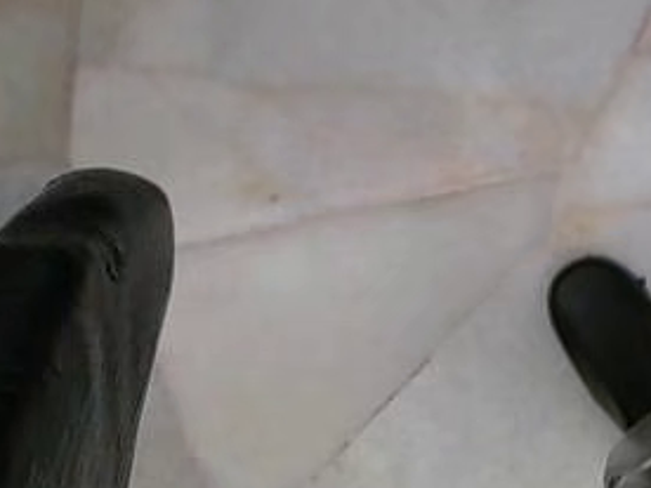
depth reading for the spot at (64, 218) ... 8.4 cm.
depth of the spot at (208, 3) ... 69.6 cm.
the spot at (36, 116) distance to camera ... 74.2 cm.
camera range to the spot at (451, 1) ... 65.4 cm.
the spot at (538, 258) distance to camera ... 66.1 cm.
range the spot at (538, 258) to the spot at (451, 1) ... 18.9 cm.
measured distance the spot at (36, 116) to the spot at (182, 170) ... 12.7 cm.
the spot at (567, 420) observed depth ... 66.9 cm.
